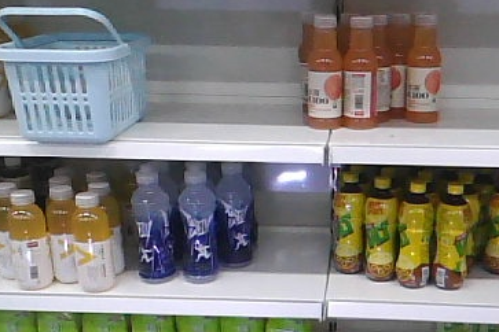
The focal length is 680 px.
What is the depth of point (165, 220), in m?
1.290
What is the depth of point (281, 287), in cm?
130.8
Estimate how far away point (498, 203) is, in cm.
130.2
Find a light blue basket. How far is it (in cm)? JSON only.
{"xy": [79, 84], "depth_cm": 108.3}
